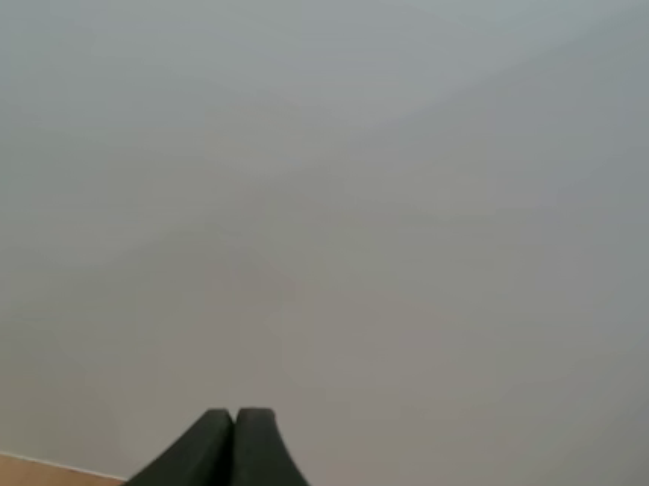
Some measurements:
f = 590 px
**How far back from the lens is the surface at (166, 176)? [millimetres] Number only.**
382

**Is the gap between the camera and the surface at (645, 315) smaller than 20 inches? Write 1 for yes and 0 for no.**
1

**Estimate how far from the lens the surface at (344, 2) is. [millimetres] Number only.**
341

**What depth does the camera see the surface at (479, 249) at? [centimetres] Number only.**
38.7

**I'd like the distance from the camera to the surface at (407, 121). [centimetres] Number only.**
36.2

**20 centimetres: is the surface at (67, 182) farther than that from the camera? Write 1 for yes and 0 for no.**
1

